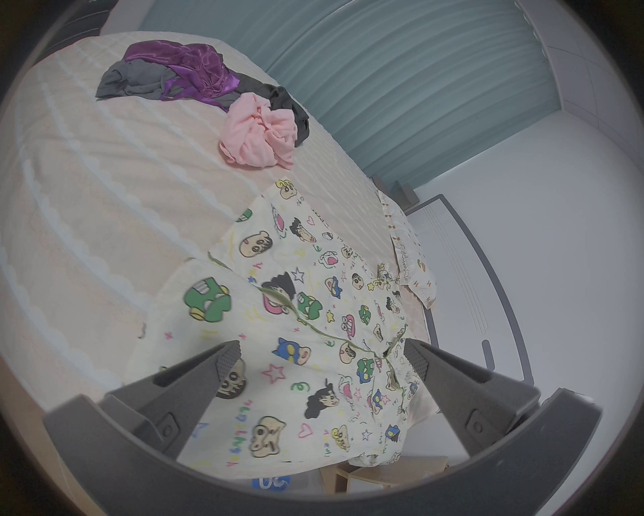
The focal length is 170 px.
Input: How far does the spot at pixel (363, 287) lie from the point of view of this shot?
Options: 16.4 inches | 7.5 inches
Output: 16.4 inches
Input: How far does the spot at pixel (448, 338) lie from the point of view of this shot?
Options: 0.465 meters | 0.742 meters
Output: 0.742 meters
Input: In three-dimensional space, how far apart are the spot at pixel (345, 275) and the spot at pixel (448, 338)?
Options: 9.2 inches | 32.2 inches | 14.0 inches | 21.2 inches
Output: 32.2 inches
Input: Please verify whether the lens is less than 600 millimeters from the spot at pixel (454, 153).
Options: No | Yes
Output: No
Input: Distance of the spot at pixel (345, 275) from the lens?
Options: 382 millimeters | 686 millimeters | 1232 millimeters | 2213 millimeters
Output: 382 millimeters
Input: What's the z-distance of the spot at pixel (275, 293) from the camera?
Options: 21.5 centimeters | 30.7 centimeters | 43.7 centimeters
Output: 21.5 centimeters
